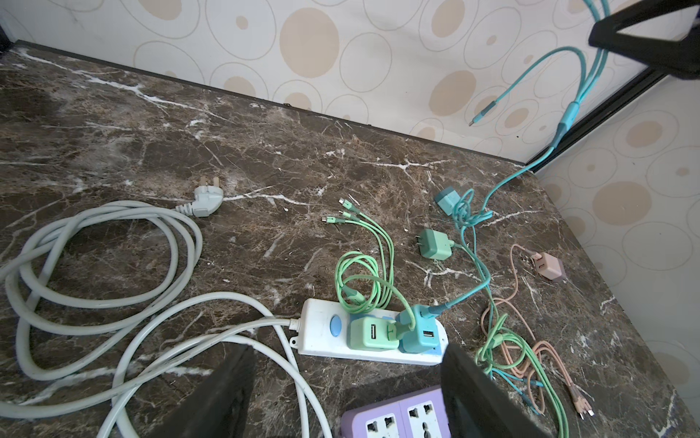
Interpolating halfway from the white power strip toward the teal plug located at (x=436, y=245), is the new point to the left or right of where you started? Right
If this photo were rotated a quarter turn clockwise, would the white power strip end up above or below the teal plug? Above
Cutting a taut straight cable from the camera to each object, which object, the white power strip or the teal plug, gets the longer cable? The teal plug
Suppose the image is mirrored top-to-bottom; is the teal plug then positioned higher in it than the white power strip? No
